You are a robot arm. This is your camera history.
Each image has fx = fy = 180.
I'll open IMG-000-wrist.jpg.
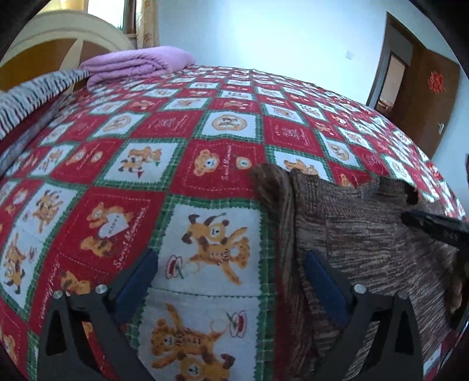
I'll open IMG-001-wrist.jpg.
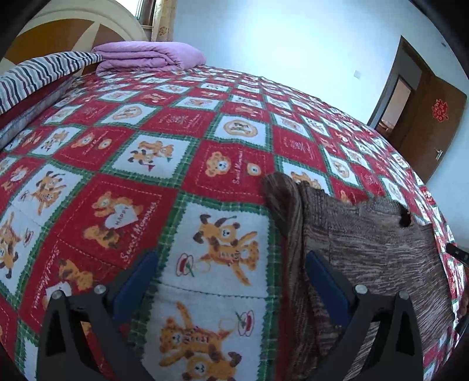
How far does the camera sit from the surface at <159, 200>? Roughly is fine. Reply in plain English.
Somewhere near 147 mm.
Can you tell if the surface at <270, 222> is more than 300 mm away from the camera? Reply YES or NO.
NO
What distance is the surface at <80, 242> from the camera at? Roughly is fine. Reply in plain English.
About 99 mm.
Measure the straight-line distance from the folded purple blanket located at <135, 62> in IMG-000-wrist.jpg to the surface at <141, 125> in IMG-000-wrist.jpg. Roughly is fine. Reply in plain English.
It's about 575 mm.
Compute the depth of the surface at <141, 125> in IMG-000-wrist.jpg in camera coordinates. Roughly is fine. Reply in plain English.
It's about 242 mm away.
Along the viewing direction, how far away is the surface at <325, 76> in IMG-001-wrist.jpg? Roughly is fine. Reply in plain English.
1403 mm.
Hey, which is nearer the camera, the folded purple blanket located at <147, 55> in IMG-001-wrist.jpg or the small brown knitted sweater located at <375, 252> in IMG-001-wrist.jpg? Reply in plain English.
That's the small brown knitted sweater.
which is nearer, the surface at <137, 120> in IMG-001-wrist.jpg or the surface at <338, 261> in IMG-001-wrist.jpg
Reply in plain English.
The surface at <338, 261> in IMG-001-wrist.jpg is closer to the camera.
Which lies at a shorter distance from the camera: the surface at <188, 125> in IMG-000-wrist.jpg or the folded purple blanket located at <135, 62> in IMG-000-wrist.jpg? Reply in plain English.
The nearer one is the surface at <188, 125> in IMG-000-wrist.jpg.
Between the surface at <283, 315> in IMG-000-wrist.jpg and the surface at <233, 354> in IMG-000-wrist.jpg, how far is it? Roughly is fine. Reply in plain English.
roughly 40 mm
